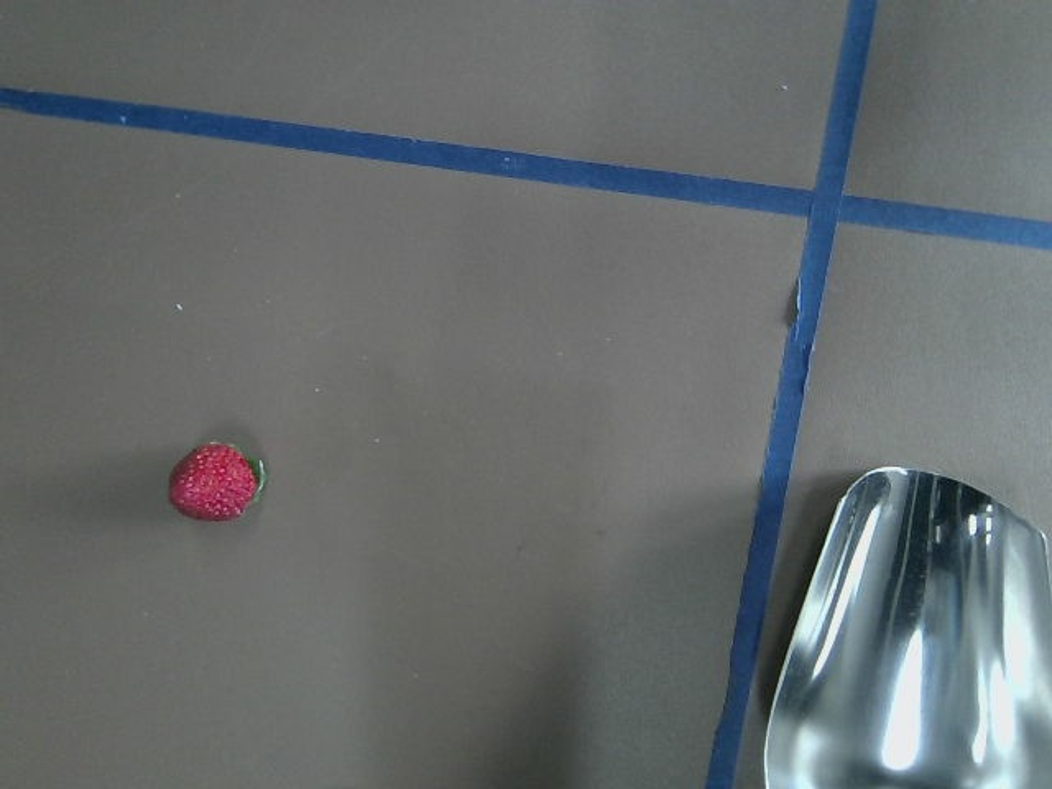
> Could you work out the distance between the strawberry at <214, 484> and the metal scoop at <914, 686>? Write numbers in words.
twenty-seven centimetres
> Tell me if the strawberry would slide into a 1 centimetre opening without touching the sides.
no
